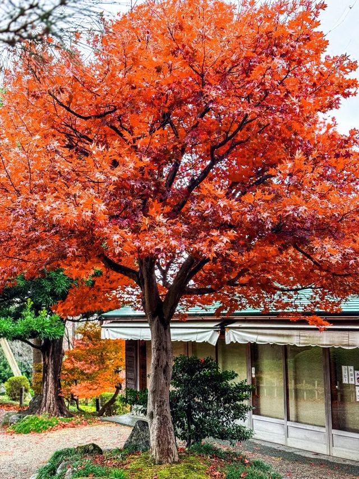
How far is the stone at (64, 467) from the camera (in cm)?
668.4
